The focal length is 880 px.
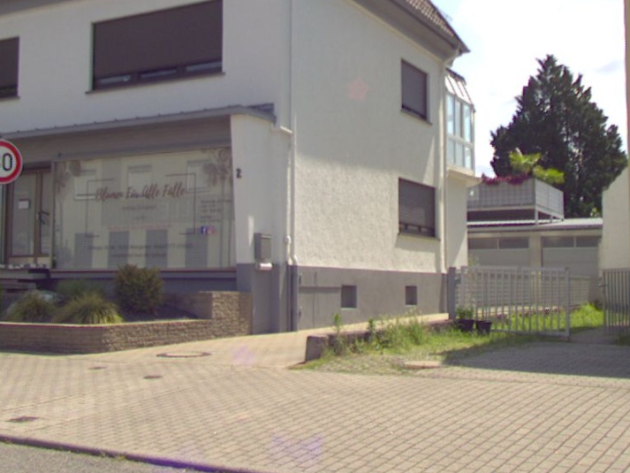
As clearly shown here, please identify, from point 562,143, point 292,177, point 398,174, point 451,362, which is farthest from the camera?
point 562,143

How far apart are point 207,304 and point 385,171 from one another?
7457 millimetres

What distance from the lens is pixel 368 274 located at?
19.5 metres

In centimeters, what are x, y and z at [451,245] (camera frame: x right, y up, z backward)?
(387, -24, -2507)

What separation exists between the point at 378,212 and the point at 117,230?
6126 mm

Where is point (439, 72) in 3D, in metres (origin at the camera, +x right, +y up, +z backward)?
(3.40, 4.37, -24.18)

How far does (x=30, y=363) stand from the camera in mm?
11544

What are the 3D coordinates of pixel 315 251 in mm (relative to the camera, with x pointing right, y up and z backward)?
(13, -277, -17542)

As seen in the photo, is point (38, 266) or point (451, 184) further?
point (451, 184)

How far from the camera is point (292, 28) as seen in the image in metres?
16.8

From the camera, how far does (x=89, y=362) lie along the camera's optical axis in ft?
37.0

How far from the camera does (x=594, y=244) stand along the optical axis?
36263mm

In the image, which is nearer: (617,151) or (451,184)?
(451,184)

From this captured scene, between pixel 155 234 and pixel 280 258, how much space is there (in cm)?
261

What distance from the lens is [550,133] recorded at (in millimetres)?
77733

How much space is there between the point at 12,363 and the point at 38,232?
8356 millimetres

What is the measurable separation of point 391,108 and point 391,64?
1.05 metres

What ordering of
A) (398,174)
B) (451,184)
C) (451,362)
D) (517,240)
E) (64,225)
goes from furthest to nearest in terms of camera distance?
(517,240) > (451,184) > (398,174) > (64,225) > (451,362)

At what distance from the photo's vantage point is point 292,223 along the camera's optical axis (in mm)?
16565

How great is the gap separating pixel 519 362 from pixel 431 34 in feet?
45.7

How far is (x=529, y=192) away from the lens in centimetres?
3744

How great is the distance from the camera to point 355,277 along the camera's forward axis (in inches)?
745
